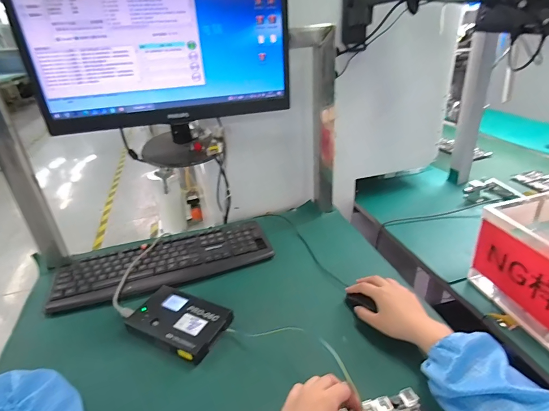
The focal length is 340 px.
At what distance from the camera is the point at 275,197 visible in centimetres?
103.4

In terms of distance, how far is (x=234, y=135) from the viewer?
989 mm

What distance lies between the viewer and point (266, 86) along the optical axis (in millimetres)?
642

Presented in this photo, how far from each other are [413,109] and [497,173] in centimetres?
45.8

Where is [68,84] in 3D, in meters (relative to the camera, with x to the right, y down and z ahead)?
(-0.335, -0.197, 0.551)

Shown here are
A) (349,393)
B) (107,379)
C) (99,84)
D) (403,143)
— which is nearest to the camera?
(349,393)

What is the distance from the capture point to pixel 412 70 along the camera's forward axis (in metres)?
0.833

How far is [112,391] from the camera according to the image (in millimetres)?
473

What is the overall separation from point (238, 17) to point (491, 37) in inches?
23.95

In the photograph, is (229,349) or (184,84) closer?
(229,349)

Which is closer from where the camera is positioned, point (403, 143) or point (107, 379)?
point (107, 379)

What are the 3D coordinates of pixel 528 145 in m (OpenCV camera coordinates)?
(0.917, -0.217, 1.231)

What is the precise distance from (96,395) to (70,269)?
311 millimetres

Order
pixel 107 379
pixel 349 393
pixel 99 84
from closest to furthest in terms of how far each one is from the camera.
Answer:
pixel 349 393 < pixel 107 379 < pixel 99 84

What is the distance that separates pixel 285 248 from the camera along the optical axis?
756 mm

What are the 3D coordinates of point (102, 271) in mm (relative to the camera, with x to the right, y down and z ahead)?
(-346, 134, 681)

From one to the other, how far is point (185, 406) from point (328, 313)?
26.4 centimetres

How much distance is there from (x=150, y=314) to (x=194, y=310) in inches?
2.99

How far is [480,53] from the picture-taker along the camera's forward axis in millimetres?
832

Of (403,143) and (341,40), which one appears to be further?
(403,143)

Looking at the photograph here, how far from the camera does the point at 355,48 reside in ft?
2.507

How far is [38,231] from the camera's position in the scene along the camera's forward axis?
2.227ft

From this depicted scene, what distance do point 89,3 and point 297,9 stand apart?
0.418 metres
